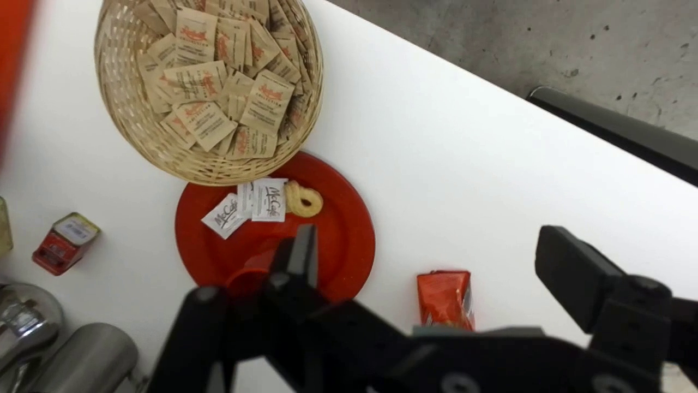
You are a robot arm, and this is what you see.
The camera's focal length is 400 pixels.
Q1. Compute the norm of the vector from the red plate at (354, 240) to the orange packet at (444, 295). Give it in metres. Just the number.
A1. 0.128

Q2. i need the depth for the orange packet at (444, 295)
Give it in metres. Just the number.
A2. 0.481

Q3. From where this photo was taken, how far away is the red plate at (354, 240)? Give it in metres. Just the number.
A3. 0.510

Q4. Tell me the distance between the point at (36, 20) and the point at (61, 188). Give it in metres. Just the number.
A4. 0.202

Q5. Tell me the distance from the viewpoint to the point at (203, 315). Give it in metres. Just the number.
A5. 0.100

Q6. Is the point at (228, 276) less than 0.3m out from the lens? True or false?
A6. False.

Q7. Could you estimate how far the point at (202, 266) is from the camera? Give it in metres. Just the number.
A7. 0.535

